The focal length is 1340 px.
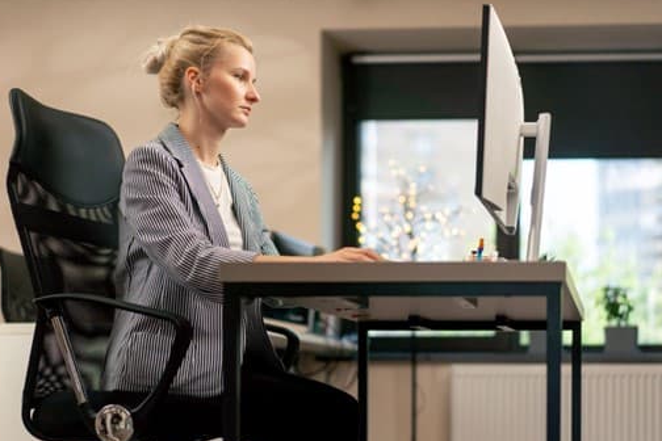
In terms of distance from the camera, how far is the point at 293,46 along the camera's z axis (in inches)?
257

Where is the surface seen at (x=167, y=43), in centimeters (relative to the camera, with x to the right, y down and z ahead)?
(-36, -39, 299)

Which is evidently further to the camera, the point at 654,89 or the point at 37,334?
the point at 654,89

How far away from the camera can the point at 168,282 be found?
102 inches

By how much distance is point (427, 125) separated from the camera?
7035 millimetres

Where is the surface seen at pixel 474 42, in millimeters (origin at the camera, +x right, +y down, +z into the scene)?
(734, -909, 6834)

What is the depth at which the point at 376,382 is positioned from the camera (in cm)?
671

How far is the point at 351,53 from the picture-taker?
23.1 ft

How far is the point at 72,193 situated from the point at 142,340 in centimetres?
49

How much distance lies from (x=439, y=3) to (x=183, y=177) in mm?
3980

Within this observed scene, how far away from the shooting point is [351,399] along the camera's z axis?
2655 mm

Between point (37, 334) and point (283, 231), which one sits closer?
point (37, 334)

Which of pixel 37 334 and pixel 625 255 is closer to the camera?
pixel 37 334

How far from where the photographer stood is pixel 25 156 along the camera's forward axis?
9.15ft

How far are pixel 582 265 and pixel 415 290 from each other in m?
4.94

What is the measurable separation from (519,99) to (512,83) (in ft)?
0.56

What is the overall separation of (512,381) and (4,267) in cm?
257

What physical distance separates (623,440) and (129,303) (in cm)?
451

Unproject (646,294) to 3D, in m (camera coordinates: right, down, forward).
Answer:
(1.62, 0.38, 6.84)

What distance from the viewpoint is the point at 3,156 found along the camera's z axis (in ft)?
21.7

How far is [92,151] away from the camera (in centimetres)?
297
